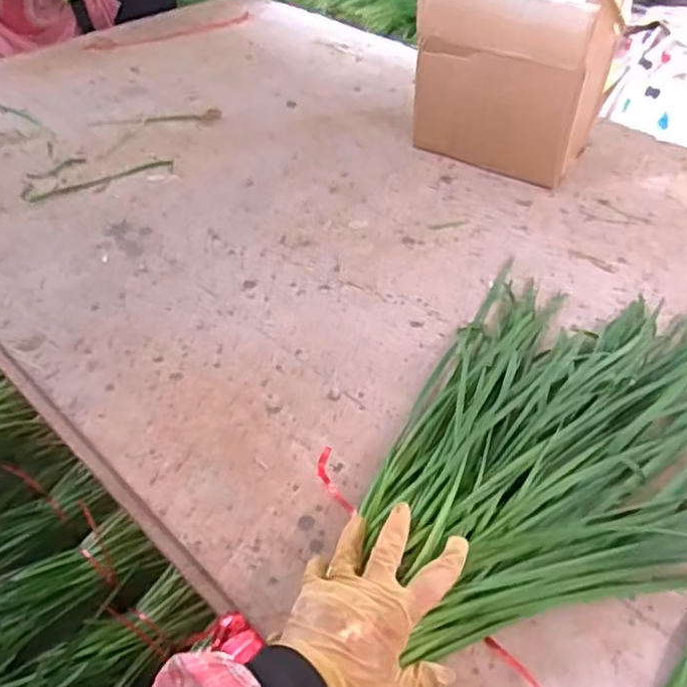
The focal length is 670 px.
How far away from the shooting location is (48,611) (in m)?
0.706

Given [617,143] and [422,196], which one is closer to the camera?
[422,196]

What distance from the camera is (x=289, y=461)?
58.7 cm

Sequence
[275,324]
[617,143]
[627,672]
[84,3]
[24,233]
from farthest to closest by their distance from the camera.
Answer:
[84,3]
[617,143]
[24,233]
[275,324]
[627,672]

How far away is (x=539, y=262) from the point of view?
799 mm

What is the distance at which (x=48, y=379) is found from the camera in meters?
0.669

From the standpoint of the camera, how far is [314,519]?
543 mm

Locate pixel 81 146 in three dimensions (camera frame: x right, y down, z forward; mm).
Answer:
(-395, -297, 1028)

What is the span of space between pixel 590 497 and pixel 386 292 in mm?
327

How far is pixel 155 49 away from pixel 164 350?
2.813 ft

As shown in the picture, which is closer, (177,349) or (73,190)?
(177,349)

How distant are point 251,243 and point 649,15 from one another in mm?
1413

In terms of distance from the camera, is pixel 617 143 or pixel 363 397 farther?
pixel 617 143

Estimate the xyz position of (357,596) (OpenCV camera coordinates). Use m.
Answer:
(0.009, 0.166, 0.431)

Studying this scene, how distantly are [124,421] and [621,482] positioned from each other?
17.50 inches

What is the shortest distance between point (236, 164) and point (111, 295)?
12.49 inches

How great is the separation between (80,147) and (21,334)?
0.425 metres

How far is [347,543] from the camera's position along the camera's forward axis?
1.605 ft

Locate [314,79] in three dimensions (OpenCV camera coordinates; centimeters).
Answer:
(-5.1, -46.2, 120.3)

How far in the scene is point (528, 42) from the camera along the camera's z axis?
2.740ft

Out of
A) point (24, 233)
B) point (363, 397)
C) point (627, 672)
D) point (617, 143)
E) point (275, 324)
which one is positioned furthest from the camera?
point (617, 143)

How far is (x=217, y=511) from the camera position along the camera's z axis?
55.2cm

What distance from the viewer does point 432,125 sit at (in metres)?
0.965
